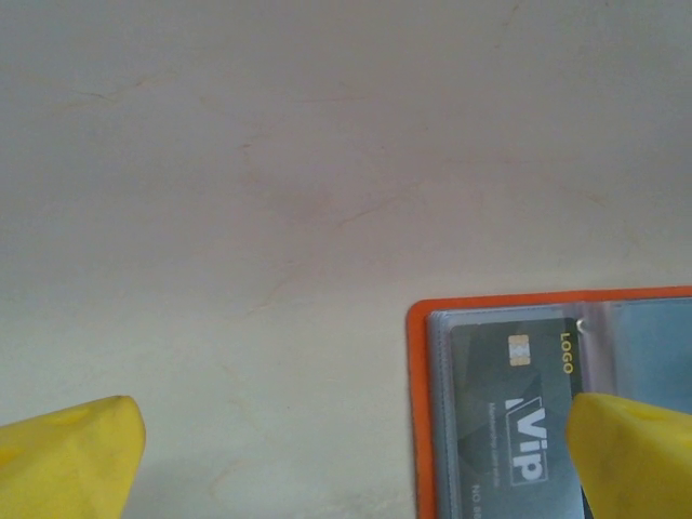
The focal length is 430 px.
Prompt: how far left-right is the credit card at (515, 370) relative to the hand
In cm, please. Number only. Count right as positive.
Response: 6.1

Prompt: How far must you still advance to be level with the credit card at (515, 370) in cm? Number only.
Response: 5.5

